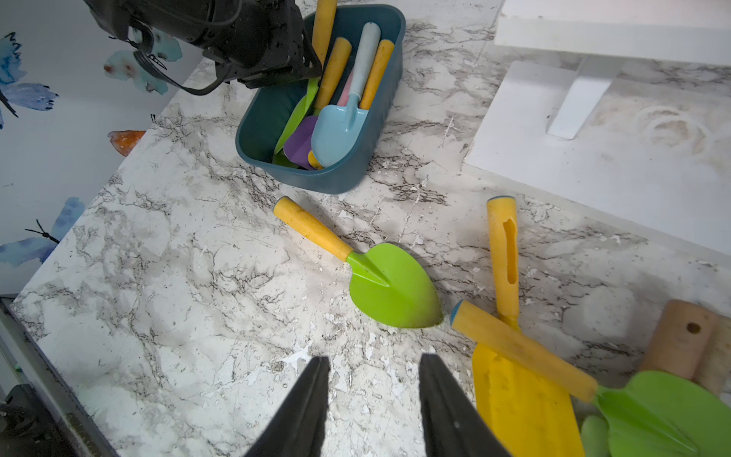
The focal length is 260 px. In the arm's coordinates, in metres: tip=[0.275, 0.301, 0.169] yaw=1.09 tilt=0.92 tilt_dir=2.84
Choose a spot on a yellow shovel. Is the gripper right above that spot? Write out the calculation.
Yellow shovel: at (515, 395)
Spot straight below the gripper: (407, 362)
Offset right in the picture ≈ 0.086 m
Offset up in the picture ≈ -0.020 m
Picture right, in the arm's axes = (cos(yaw), sin(yaw)) = (cos(1.09), sin(1.09)) = (0.462, 0.887)
Picture up, in the arm's axes = (-sin(yaw), cos(yaw)) = (-0.887, 0.462)
Move = offset right × picture right + offset up × picture up = 0.086 × (0.462, 0.887) + (-0.020) × (-0.887, 0.462) = (0.057, 0.067) m
New position = tip + move = (0.275, 0.301) + (0.057, 0.067) = (0.332, 0.368) m
Length of the move = √(0.057² + 0.067²) = 0.088 m
Lined up (within 0.02 m)? 0.088 ≥ 0.02, so no
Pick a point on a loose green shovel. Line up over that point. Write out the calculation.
Loose green shovel: at (355, 269)
Spot straight below the gripper: (407, 362)
Offset right in the picture ≈ -0.049 m
Offset up in the picture ≈ 0.084 m
Picture right, in the arm's axes = (cos(yaw), sin(yaw)) = (cos(1.09), sin(1.09)) = (0.462, 0.887)
Picture up, in the arm's axes = (-sin(yaw), cos(yaw)) = (-0.887, 0.462)
Move = offset right × picture right + offset up × picture up = -0.049 × (0.462, 0.887) + 0.084 × (-0.887, 0.462) = (-0.097, -0.005) m
New position = tip + move = (0.275, 0.301) + (-0.097, -0.005) = (0.178, 0.296) m
Length of the move = √((-0.097)² + (-0.005)²) = 0.097 m
Lined up before the move (within 0.02 m)? 0.097 ≥ 0.02, so no
